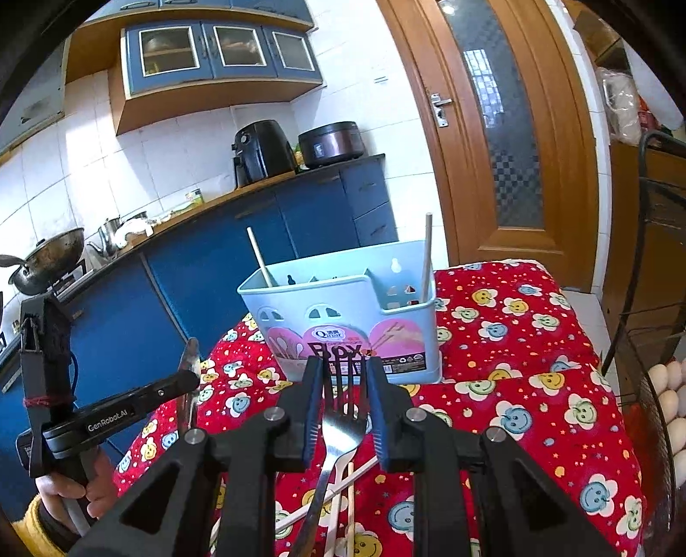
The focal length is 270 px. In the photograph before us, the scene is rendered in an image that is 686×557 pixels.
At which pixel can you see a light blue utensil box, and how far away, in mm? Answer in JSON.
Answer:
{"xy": [342, 307], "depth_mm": 227}

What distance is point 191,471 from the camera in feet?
0.150

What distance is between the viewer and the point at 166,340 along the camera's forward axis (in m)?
0.568

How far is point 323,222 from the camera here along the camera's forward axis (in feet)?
3.389

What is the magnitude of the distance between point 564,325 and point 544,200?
109.9 cm

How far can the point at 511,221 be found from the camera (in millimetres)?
1134

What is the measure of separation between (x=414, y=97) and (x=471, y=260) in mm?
931

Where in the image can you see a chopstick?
(426, 255)

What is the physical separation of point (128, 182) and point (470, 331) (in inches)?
49.75

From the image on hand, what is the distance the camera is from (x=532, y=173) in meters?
0.956

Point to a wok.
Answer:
(47, 260)

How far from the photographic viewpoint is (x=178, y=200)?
39.14 inches

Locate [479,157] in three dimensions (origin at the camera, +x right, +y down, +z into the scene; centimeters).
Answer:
(65.6, -59.8, 107.5)

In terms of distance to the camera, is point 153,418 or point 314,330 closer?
point 314,330

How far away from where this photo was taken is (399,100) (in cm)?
113.6

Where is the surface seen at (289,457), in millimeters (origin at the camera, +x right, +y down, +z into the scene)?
(-15, 49, 61)

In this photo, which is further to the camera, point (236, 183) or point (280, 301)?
point (236, 183)

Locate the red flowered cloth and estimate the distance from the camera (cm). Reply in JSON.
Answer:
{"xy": [516, 365], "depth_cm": 22.7}

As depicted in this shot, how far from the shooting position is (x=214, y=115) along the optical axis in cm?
107.3

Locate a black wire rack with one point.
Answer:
(634, 249)

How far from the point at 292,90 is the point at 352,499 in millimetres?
1702

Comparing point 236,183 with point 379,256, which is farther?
point 236,183

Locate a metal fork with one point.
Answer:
(342,412)
